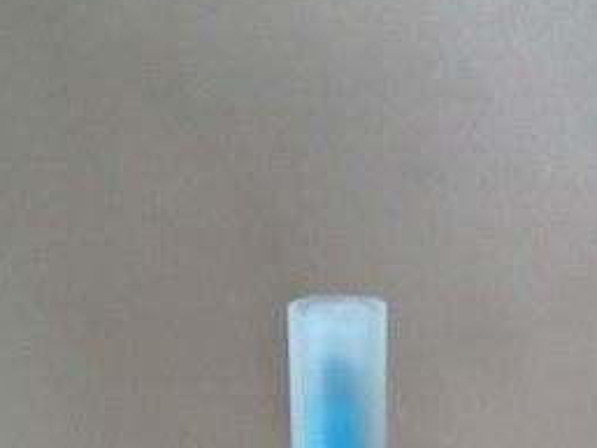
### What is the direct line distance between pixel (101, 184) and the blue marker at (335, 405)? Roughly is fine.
Around 27 centimetres.

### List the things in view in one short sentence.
A blue marker with a see-through cap and a plain greyish-brown surface are in view.

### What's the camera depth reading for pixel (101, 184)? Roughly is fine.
Around 39 centimetres.

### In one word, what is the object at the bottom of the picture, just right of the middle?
Marker

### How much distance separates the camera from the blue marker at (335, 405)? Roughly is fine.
Around 14 centimetres.

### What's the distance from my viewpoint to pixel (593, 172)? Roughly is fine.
Around 31 centimetres.

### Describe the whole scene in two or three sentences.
A blue marker with a frosted, see-through cap sticks up from the bottom edge, with the rest of it out of frame. Behind it is a plain greyish-brown surface that fills most of the picture. The image is soft and slightly blurry, and nothing else is in view.

